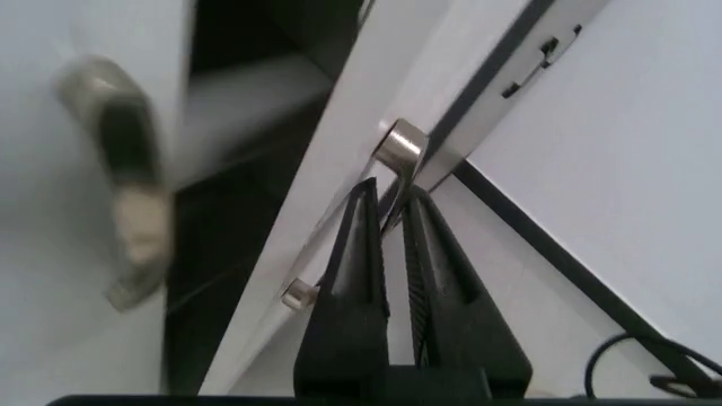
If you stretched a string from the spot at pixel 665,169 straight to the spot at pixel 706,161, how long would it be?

6.6 cm

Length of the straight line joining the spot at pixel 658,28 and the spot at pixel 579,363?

75.5 cm

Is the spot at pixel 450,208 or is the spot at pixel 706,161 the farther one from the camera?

the spot at pixel 450,208

